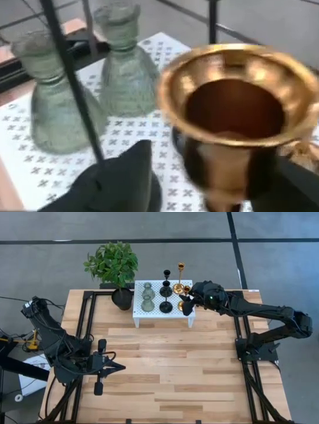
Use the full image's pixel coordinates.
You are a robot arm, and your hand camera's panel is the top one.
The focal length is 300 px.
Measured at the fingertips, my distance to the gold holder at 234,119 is 24 mm.
